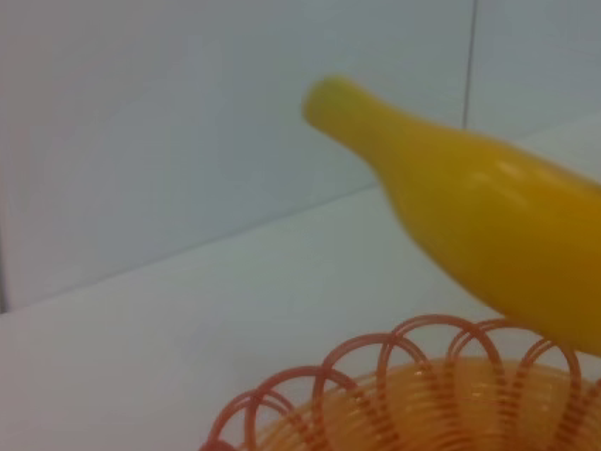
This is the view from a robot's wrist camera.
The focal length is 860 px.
est. distance the spot at pixel (333, 231) to the white tiled wall at (225, 37)	0.145 m.
distance camera to the spot at pixel (519, 30)	0.669 m.
lens-to-spot at pixel (333, 231) distance	0.548 m.
front-most of the spot at pixel (41, 47), the white tiled wall at (225, 37)	The spot at pixel (41, 47).
the spot at pixel (260, 34) camera range	0.489 m.
distance the spot at pixel (280, 110) to the spot at pixel (443, 338)	0.180 m.
farther target (the spot at pixel (443, 338), the spot at pixel (494, 103))	The spot at pixel (494, 103).
the spot at pixel (280, 110) depth (from camera)	0.523 m.
